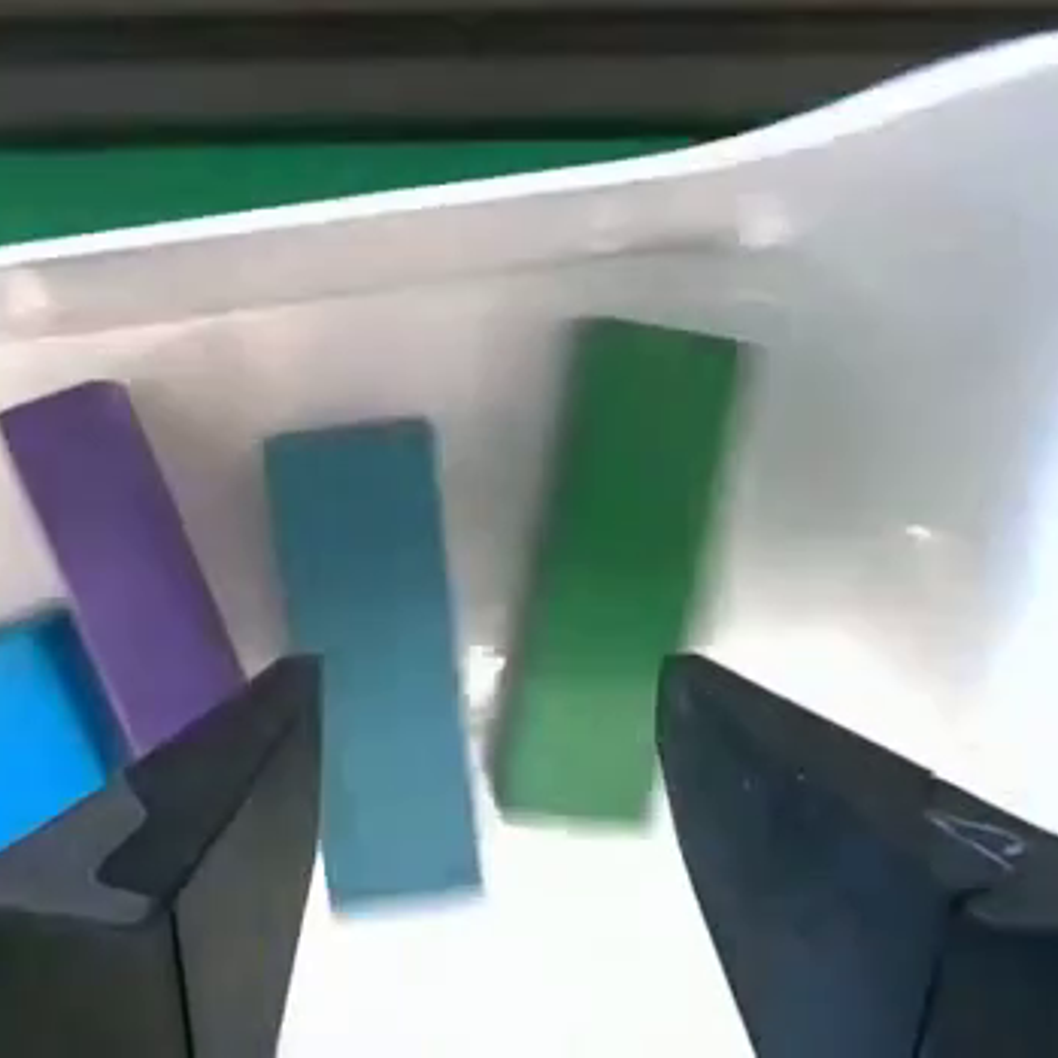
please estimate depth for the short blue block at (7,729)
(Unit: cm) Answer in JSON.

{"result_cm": 14.4}

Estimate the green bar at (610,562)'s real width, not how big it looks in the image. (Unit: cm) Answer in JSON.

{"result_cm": 2.8}

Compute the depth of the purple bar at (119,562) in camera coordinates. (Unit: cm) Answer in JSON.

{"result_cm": 13.3}

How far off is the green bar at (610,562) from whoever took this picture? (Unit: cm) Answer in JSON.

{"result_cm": 14.9}

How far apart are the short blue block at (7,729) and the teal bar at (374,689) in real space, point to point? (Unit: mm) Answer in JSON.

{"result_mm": 54}

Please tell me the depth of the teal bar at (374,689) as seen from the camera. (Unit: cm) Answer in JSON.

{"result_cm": 14.7}

